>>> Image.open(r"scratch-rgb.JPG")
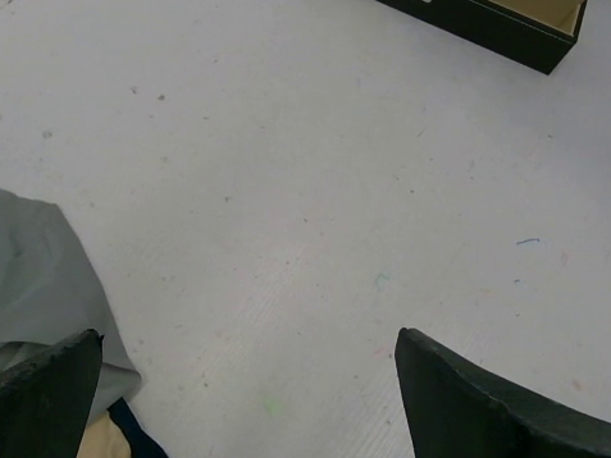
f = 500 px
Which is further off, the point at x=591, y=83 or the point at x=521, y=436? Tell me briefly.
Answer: Farther: the point at x=591, y=83
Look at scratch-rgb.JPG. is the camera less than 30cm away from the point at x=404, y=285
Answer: nope
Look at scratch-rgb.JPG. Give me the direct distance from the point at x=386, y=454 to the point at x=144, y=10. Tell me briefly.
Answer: Around 48.2cm, point to point.
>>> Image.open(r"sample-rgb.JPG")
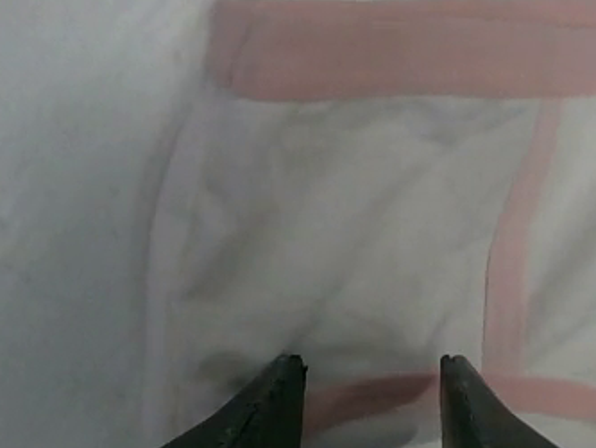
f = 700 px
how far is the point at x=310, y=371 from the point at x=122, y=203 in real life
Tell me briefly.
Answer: Estimated: 5.2cm.
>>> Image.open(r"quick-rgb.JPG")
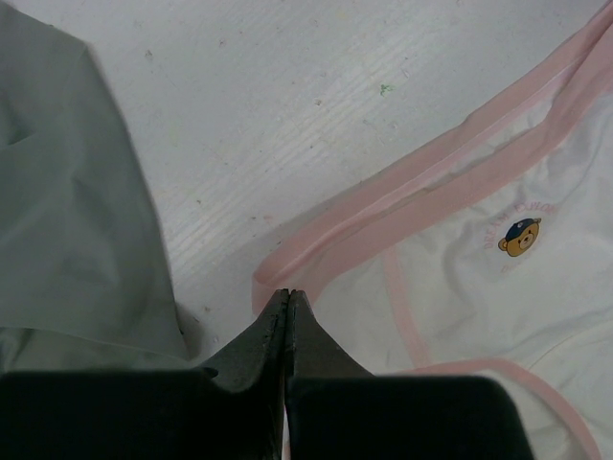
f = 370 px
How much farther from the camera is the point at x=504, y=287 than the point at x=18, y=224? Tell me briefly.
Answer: The point at x=504, y=287 is farther by 2.9cm.
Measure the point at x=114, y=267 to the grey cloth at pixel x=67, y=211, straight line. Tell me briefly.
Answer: Straight line: 3.3cm.
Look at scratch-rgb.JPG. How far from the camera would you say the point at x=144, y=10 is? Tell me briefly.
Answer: Close to 52.0cm.
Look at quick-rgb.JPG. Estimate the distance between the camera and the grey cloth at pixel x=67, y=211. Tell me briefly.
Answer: 16.8cm or so.
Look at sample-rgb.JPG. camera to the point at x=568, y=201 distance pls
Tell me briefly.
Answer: Approximately 15.9cm.
